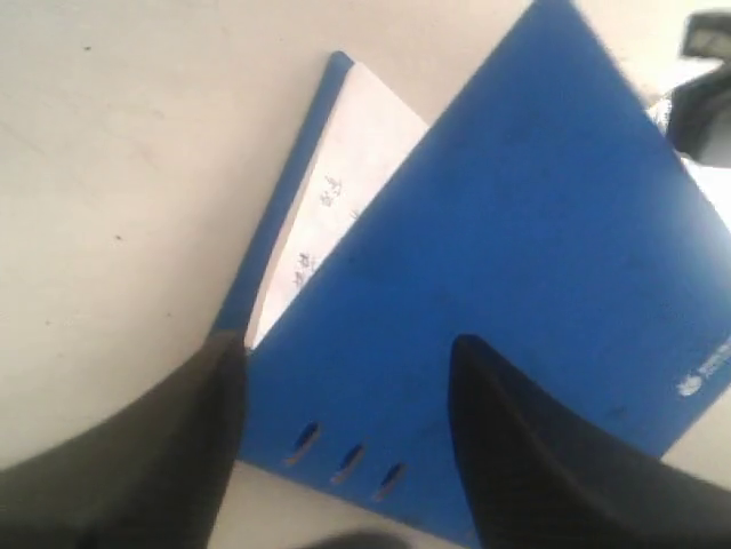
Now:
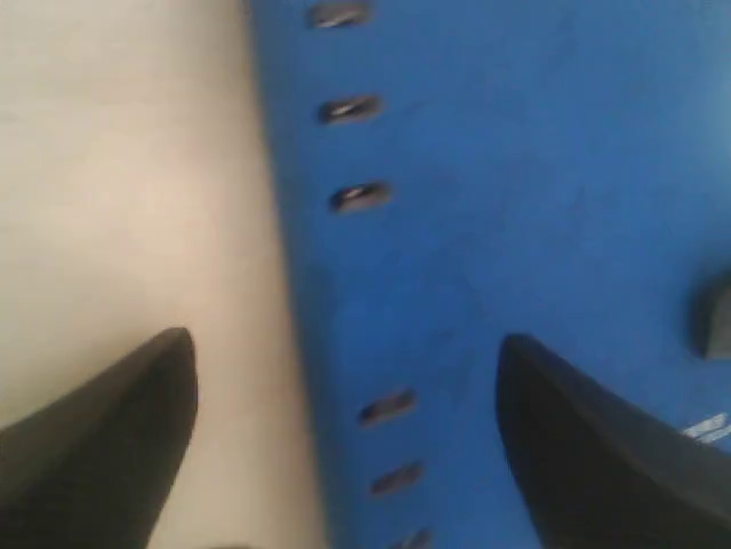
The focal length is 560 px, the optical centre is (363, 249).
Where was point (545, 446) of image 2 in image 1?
on the gripper
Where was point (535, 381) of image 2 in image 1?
on the gripper
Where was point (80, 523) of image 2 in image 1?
on the gripper
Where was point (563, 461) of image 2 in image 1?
on the gripper
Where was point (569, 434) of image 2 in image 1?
on the gripper
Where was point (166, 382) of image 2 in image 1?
on the gripper
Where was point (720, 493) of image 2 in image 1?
on the gripper
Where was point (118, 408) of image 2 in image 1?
on the gripper
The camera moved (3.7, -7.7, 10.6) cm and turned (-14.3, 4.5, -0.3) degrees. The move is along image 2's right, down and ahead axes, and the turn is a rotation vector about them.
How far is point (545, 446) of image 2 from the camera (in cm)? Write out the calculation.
Same point in image 1: it moves with the camera, so can't triangulate
Estimated depth ≈ 9.9 cm
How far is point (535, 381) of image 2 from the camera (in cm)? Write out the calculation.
Same point in image 1: it moves with the camera, so can't triangulate
Estimated depth ≈ 10.4 cm
